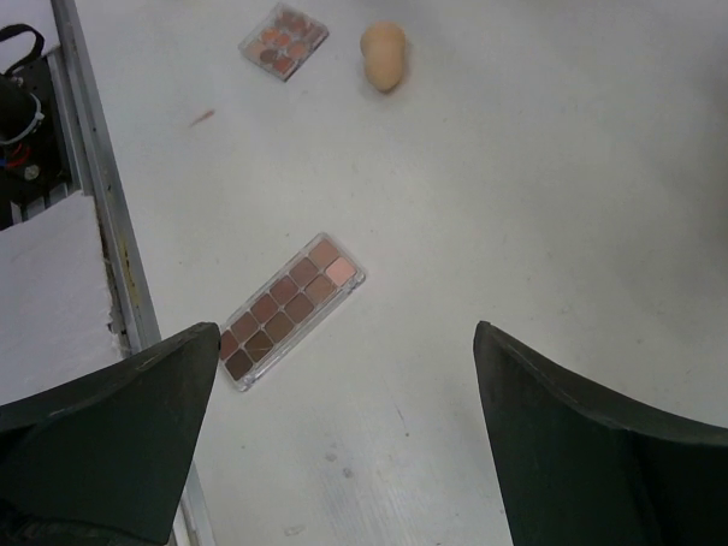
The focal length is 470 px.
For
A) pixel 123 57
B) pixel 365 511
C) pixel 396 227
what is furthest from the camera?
pixel 123 57

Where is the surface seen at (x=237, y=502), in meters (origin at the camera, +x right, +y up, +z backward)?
(-0.089, -0.162, -0.327)

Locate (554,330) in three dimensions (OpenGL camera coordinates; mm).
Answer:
(124, -37, -306)

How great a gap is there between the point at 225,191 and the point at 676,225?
355 millimetres

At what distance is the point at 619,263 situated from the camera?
12.16 inches

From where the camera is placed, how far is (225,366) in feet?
1.19

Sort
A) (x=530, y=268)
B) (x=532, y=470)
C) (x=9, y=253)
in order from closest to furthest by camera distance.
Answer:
(x=532, y=470) → (x=530, y=268) → (x=9, y=253)

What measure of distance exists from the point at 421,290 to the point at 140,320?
9.81 inches

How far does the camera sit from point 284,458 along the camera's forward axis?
32.8cm

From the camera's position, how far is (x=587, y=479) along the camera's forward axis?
0.247ft

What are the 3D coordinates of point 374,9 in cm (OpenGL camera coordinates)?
(1.0, 25.1, -45.1)

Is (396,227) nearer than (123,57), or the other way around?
(396,227)

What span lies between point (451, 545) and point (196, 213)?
335 mm

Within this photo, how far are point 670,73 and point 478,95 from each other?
0.453 ft

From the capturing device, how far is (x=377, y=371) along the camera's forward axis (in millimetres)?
331

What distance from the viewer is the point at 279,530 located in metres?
0.31

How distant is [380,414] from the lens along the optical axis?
32.0 cm

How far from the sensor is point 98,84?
21.16 inches

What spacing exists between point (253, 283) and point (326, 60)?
8.81 inches

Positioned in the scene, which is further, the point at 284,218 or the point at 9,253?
the point at 9,253

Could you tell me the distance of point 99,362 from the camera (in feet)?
1.31

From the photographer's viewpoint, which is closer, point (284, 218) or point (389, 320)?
point (389, 320)

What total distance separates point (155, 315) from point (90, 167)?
8.13 inches
